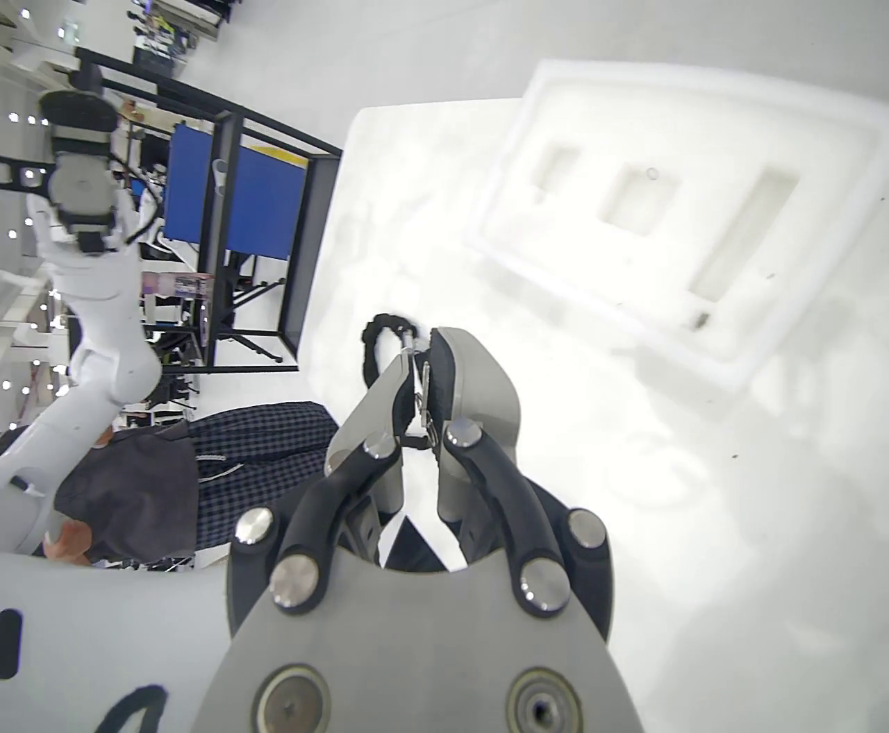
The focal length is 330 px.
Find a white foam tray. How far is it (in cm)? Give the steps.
Position in the image: (686, 205)
Opposite edges: (606, 316), (741, 73)
Apparent size = sqrt((741 - 606)**2 + (316 - 73)**2) = 278 px
True size ~ 20.0 cm
Depth = focal length * true size / apparent size = 330 * 20.0 / 278 = 23.7 cm
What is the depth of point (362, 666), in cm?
4.9
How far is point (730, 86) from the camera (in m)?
0.214
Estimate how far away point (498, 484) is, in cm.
7.2
